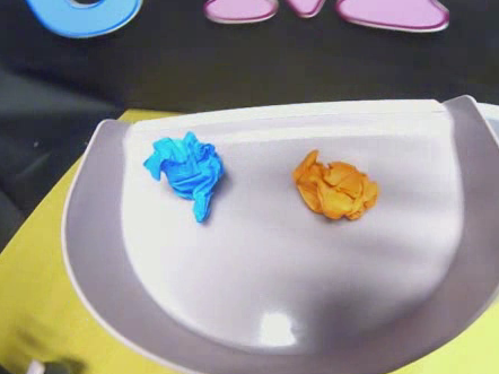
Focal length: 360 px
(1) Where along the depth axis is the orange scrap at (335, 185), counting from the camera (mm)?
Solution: Somewhere near 166 millimetres.
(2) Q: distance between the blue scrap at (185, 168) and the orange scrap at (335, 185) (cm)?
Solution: It comes to 7.5 centimetres.
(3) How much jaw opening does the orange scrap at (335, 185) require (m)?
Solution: Approximately 0.042 metres.
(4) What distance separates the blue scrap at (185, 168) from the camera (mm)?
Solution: 176 millimetres from the camera.
